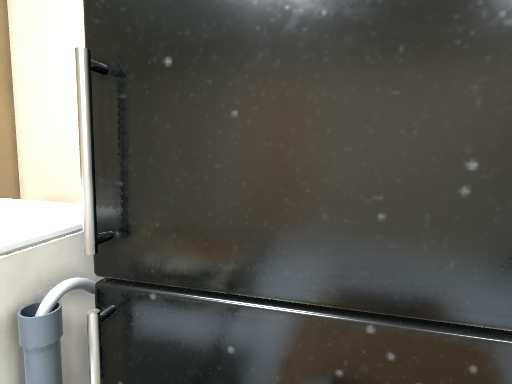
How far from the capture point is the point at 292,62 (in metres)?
0.492

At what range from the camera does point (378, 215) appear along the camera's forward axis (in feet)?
1.608

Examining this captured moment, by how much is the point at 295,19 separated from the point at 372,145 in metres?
0.223

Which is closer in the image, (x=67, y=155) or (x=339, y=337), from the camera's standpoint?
(x=339, y=337)

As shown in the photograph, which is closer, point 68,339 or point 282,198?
point 282,198

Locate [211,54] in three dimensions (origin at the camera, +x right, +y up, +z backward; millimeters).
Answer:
(-72, 223, -519)

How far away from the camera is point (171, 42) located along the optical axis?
1.746 ft

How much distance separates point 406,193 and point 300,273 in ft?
0.681

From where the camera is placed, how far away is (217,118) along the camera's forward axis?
1.738 ft

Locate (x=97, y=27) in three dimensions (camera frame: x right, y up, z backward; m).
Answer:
(-0.277, 0.288, -0.560)

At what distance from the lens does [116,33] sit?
553mm

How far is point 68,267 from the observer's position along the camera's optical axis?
0.694m

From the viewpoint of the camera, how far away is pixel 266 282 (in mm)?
544

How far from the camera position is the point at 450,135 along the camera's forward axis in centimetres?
45.5

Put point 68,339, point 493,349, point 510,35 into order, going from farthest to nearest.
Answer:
point 68,339
point 493,349
point 510,35

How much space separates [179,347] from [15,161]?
1328 millimetres

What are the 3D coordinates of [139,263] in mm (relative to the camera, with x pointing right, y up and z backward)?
(-218, -134, -597)

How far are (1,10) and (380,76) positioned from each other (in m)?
1.636

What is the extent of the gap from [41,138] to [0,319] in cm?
109.1

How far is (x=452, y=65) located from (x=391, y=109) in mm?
96

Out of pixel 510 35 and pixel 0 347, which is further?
pixel 0 347

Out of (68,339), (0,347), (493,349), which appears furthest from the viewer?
(68,339)

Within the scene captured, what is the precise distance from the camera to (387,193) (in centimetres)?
48.3
